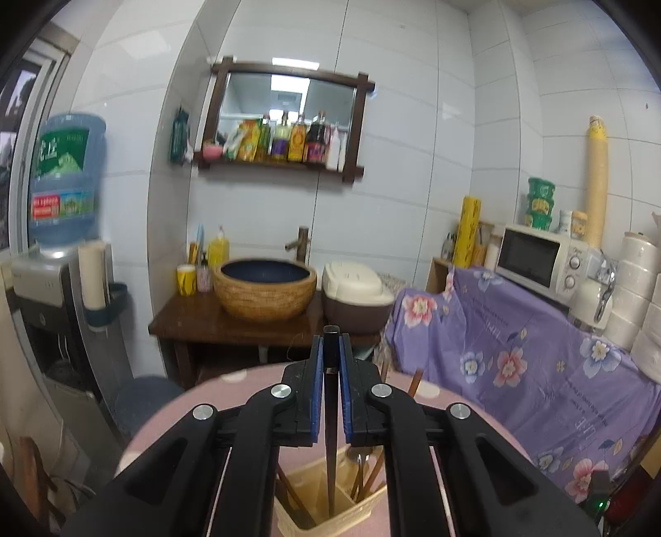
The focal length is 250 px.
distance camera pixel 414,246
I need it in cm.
roughly 130.4 cm
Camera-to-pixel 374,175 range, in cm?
roughly 114.6 cm
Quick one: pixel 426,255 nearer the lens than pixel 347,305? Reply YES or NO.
NO
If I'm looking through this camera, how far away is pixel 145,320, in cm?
roughly 71.2 cm
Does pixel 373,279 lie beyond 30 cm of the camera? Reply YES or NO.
YES
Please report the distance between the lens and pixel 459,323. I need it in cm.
roughly 94.3 cm
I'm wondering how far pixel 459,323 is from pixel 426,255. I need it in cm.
roughly 50.5 cm
